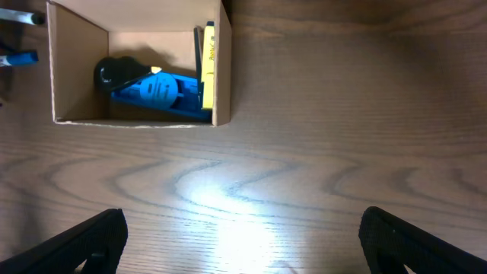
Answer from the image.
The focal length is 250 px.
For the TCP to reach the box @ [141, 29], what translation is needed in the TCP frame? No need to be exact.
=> Left: 145 mm / up: 64 mm / forward: 308 mm.
